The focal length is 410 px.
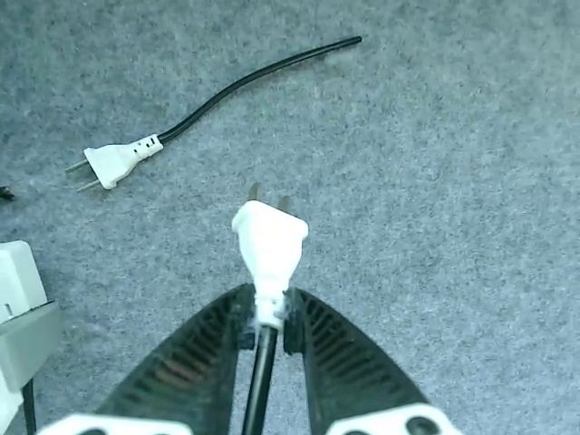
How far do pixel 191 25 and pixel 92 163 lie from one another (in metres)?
0.092

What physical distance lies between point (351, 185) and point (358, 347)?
0.155 m

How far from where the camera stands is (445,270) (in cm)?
26.0

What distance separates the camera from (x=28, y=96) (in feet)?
0.724

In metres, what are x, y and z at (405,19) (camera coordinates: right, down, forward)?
(0.061, -0.114, 0.236)

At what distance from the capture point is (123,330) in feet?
0.797

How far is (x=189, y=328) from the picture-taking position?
0.344 feet

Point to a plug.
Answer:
[270,239]

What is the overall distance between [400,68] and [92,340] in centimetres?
24.1

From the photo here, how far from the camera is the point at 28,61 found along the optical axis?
218mm

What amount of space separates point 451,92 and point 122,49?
189 millimetres

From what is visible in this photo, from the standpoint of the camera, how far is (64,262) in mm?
234

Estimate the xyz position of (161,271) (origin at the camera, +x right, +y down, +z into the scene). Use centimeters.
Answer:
(-8.1, 3.1, 24.0)

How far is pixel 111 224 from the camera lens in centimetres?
23.4

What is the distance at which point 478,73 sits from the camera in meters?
0.245
